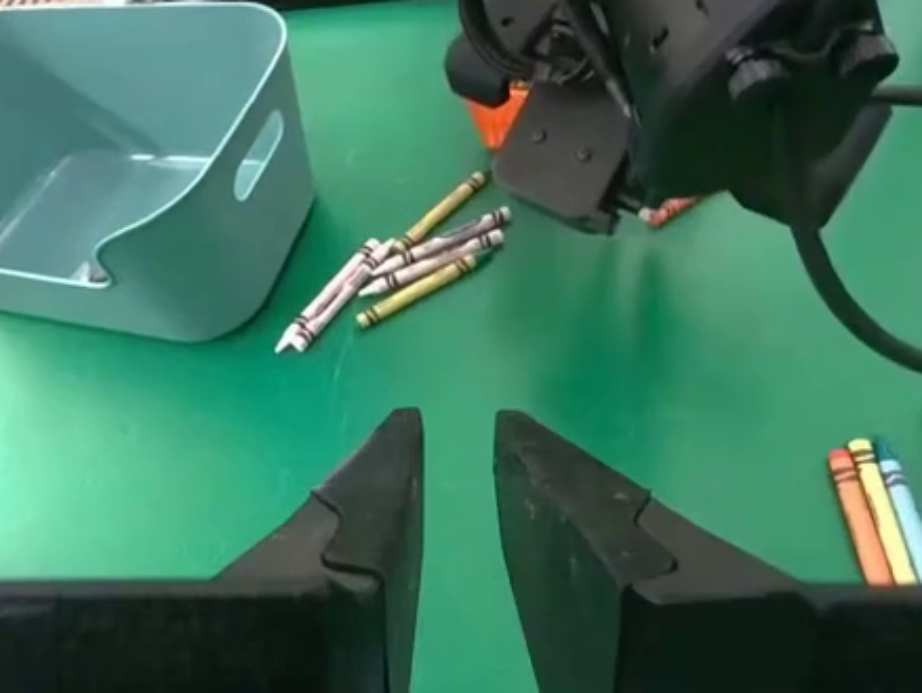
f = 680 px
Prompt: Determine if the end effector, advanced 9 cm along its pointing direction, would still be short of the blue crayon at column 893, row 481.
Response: yes

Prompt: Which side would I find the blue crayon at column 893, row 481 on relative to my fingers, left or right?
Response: Should be right.

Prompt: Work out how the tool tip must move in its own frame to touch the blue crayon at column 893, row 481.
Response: Shift 19.9 cm to the right, 10.6 cm down and 14.9 cm forward.

